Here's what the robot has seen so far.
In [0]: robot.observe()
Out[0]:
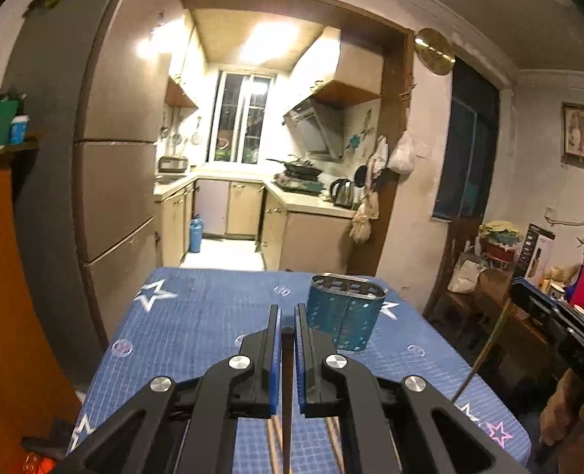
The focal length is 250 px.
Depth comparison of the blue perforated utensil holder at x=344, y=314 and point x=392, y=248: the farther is point x=392, y=248.
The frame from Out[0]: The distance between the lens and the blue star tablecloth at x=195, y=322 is 49.3 cm.
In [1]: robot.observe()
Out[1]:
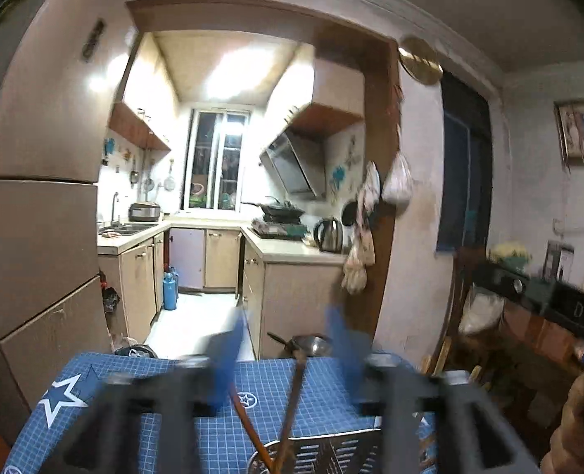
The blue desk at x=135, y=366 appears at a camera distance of 39.1 cm.
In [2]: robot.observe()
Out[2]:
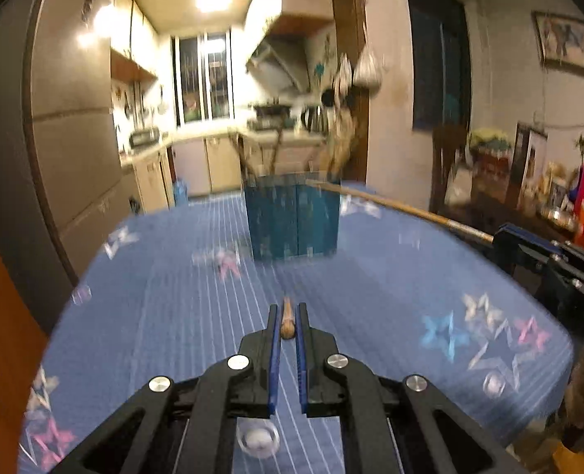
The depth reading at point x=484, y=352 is 21.7 cm.
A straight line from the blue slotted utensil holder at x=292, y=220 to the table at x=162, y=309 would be 23.1 cm long.
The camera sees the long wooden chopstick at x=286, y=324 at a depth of 10.9 cm.
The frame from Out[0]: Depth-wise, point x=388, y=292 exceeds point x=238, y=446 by 52.5 cm.
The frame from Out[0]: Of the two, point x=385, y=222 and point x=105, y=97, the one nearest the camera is point x=105, y=97.
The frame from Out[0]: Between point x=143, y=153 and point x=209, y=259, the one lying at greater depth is point x=209, y=259.
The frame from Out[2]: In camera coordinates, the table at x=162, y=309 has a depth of 31.4 cm.
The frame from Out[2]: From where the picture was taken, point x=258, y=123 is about 197.7 cm away.
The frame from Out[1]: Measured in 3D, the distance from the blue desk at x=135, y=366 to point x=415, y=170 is 139.6 cm.
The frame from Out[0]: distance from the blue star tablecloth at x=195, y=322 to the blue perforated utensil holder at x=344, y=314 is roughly 31.0 cm
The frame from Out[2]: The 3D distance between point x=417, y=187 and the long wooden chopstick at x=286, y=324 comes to 181.6 cm.
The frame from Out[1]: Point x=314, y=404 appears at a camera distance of 37.0 cm.
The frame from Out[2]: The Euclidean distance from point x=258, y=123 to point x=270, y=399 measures 218.2 cm.
